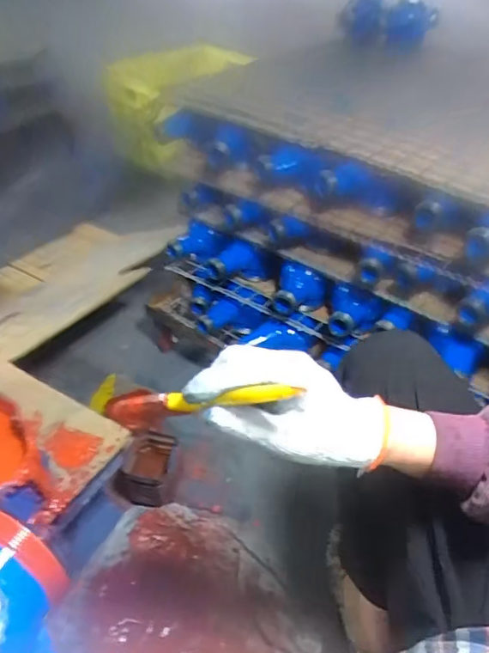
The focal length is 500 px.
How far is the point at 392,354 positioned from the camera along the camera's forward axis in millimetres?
774

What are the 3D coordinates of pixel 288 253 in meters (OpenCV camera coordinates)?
(0.074, -0.123, 0.841)

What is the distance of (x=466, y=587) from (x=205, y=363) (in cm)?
65.5

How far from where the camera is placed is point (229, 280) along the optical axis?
921 millimetres

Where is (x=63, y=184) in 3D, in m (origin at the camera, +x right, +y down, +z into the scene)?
(-0.436, -0.341, 1.208)

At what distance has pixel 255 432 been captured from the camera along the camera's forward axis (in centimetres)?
36.4

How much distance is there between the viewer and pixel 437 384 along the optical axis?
786mm

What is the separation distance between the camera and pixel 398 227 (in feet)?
2.418

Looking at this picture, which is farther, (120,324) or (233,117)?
(120,324)

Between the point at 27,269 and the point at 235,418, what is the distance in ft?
3.665

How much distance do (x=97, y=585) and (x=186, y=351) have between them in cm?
42.9

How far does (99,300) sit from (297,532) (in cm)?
52.1

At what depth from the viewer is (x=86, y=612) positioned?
0.689 meters

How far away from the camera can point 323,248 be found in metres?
0.797

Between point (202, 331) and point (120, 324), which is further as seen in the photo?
point (120, 324)

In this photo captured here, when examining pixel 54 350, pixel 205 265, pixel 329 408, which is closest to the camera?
pixel 329 408

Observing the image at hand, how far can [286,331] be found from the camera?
34.54 inches

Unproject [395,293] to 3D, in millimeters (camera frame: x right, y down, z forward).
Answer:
(227, -49, 753)

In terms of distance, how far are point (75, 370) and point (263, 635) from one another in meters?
0.640

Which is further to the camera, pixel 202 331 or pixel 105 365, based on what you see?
pixel 105 365

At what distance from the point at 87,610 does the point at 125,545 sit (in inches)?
3.88

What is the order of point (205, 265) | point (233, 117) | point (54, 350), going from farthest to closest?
point (54, 350) > point (205, 265) > point (233, 117)

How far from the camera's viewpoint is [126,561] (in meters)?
0.743
